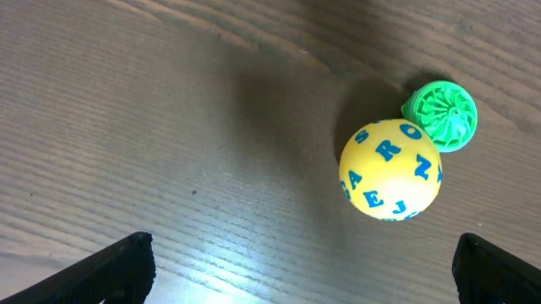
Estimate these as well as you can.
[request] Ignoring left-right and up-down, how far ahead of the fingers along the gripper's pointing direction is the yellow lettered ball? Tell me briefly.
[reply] 0.087 m from the fingertips.
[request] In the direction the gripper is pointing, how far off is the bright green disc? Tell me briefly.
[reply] Approx. 0.136 m.
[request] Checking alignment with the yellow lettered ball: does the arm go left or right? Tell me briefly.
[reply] Right, judging by the image.
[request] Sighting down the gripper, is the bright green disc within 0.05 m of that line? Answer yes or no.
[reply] No.
